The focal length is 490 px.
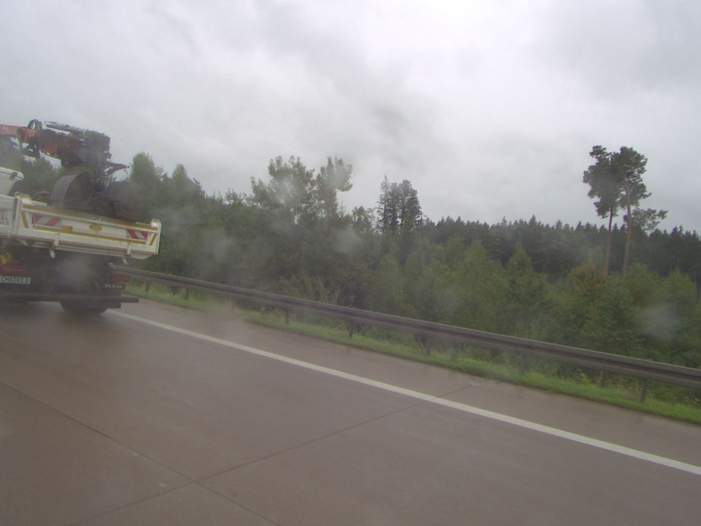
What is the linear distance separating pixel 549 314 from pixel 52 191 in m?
30.2

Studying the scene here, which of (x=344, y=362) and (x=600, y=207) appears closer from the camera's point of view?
(x=344, y=362)

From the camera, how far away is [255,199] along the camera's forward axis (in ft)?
110

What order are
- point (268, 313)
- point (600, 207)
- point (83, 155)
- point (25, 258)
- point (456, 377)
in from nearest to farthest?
point (25, 258)
point (456, 377)
point (83, 155)
point (268, 313)
point (600, 207)

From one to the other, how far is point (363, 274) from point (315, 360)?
26.6 m

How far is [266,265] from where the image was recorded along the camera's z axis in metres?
33.7

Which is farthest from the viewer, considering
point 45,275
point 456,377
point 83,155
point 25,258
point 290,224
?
point 290,224

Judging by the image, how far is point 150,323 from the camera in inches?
392

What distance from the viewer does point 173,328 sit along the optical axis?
9.55 meters

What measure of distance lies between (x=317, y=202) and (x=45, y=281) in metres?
25.4

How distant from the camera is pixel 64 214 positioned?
6995mm

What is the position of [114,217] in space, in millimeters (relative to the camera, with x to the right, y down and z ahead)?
(-3703, -693, 7671)

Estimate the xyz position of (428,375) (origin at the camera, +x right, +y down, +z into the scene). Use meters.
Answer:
(1.36, 1.88, 8.40)

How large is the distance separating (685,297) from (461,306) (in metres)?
33.6

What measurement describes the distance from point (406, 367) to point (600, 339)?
22.8 metres

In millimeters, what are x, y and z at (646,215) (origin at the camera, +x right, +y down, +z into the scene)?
(31996, -4942, 52565)

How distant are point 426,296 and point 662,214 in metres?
31.8

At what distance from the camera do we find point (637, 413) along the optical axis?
7.80 metres

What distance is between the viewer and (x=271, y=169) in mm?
35479

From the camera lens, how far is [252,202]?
33.4 metres

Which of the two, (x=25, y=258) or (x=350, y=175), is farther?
(x=350, y=175)

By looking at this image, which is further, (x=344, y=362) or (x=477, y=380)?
(x=477, y=380)

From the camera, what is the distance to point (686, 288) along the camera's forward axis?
165ft
